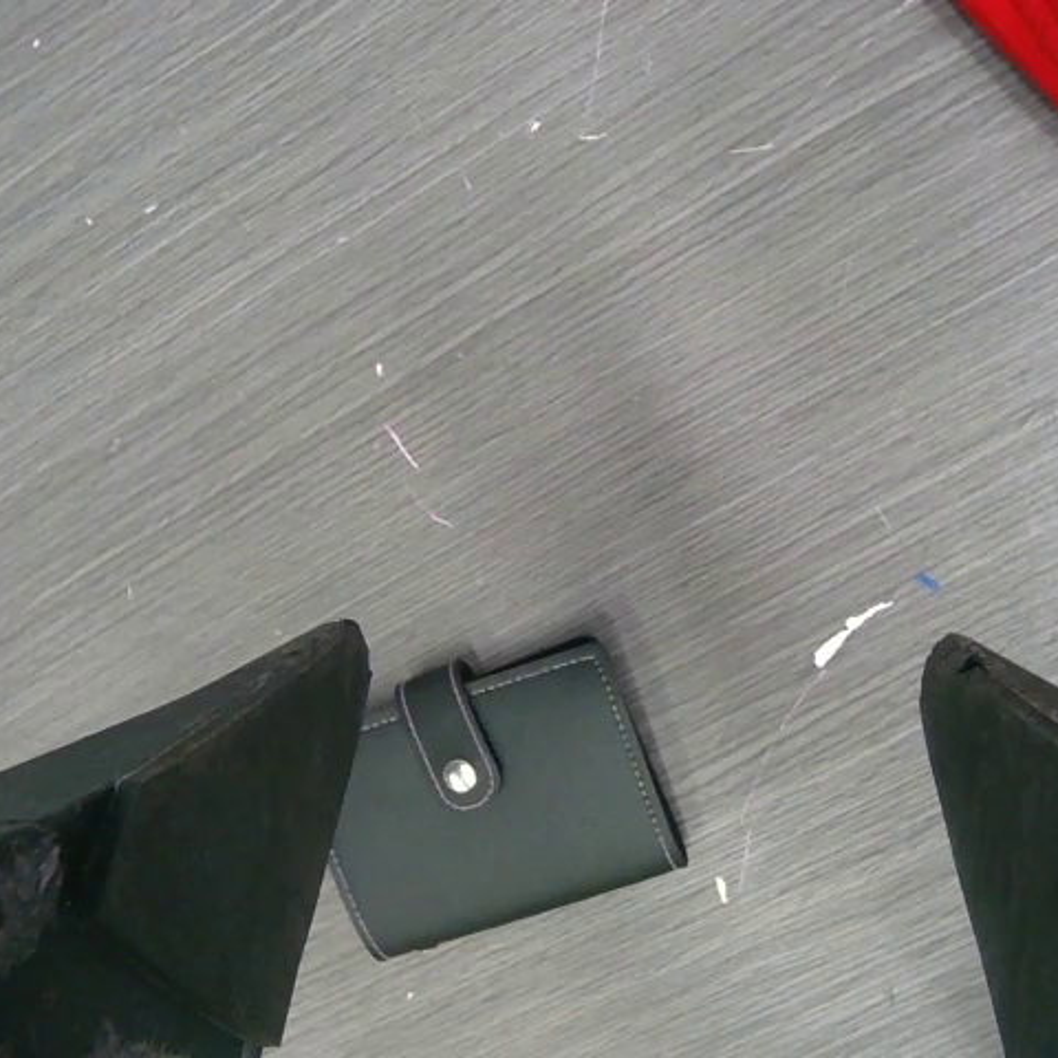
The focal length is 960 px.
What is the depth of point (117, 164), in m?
0.300
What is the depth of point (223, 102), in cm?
29.5
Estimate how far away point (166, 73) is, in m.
0.296
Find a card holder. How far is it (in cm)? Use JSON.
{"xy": [503, 821], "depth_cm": 28.6}
